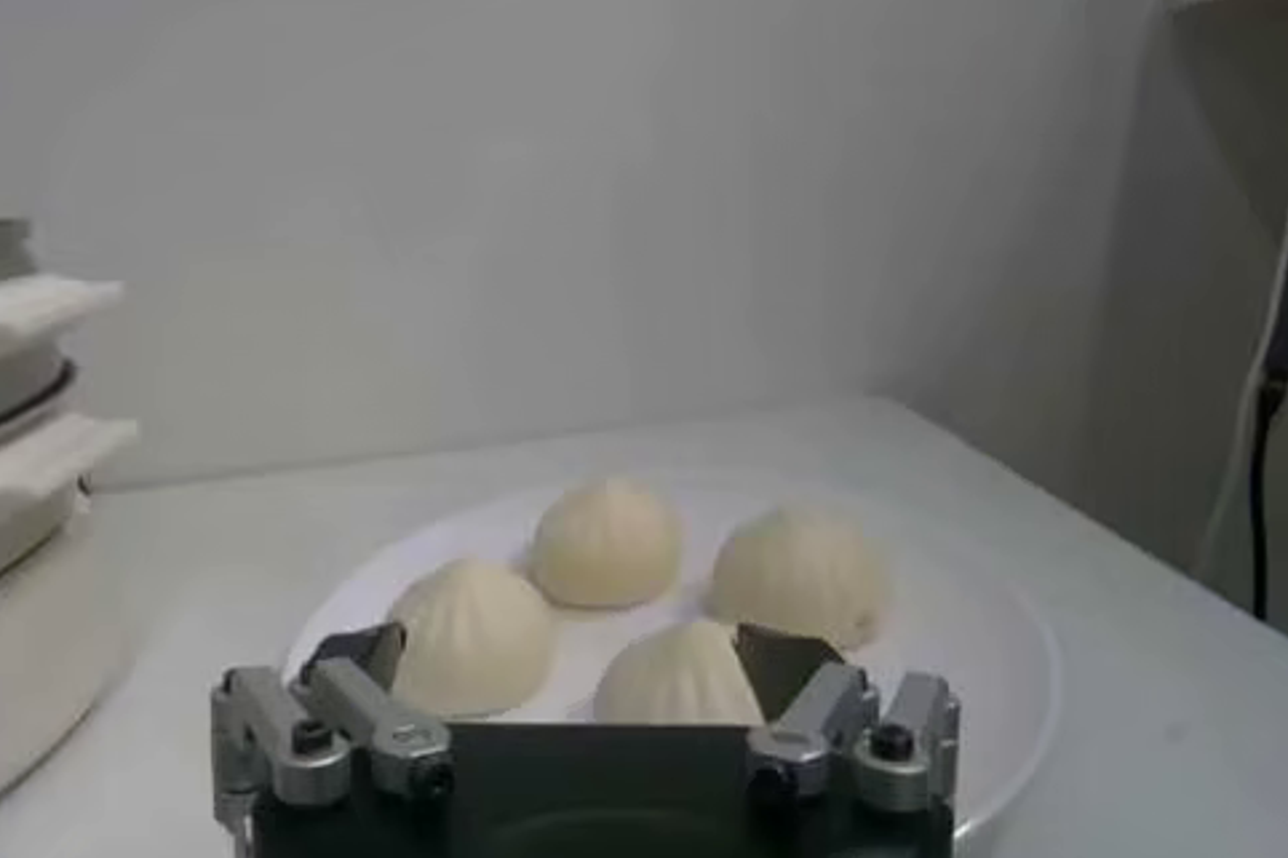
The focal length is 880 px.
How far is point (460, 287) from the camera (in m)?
0.678
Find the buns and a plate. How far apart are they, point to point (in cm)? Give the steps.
Buns: pixel (607, 541), depth ~ 43.1 cm
Plate: pixel (1000, 661), depth ~ 35.7 cm
Difference in the image plane ~ 16.0 cm
Depth difference = 43.1 - 35.7 = 7.4 cm
Straight-line distance = sqrt(difference in the image plane**2 + depth difference**2) = sqrt(16.0**2 + 7.4**2) = 17.6 cm
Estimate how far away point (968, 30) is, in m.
0.679
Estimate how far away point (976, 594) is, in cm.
39.6
